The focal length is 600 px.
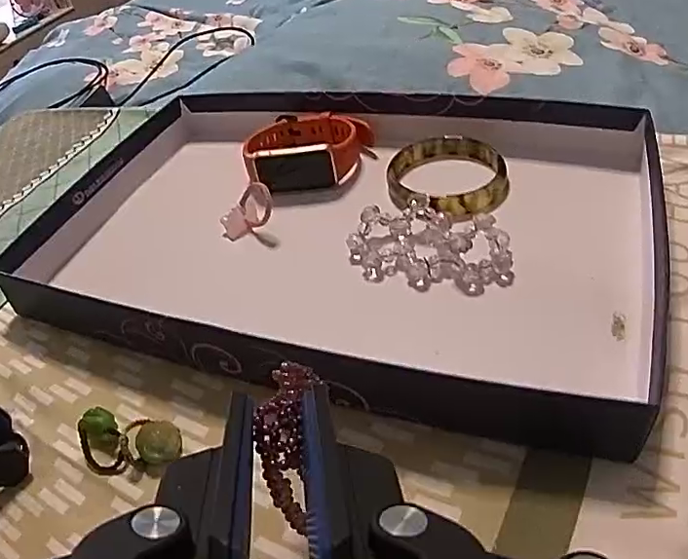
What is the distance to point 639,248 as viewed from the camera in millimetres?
246

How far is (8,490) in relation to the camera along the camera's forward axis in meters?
0.20

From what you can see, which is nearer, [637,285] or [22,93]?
[637,285]

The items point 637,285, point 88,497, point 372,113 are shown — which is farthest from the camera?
point 372,113

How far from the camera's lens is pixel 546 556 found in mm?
159

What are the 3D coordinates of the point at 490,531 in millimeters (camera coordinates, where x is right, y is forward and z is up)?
(47, 169, -77)

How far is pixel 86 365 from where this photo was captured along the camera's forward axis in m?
0.25

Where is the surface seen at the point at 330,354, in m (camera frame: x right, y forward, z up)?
(-0.004, 0.193, -0.024)

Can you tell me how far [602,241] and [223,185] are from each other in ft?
0.69

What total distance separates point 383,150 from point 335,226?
72 mm

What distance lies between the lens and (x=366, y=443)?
0.20 m

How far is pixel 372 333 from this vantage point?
238mm

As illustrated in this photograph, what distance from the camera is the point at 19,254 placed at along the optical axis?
28.2cm

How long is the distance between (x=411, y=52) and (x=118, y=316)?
433 mm

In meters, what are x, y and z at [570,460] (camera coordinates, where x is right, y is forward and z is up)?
(0.076, 0.181, -0.059)

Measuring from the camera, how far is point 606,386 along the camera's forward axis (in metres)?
0.20

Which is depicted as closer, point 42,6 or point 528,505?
point 528,505

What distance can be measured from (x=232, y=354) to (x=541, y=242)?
0.473ft

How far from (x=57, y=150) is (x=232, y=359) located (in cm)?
31.5

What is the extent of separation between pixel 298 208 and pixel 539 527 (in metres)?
0.20

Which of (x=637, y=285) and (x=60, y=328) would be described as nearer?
(x=637, y=285)

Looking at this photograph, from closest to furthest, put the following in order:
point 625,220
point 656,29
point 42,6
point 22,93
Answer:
point 625,220 < point 656,29 < point 22,93 < point 42,6

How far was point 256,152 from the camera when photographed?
312 mm
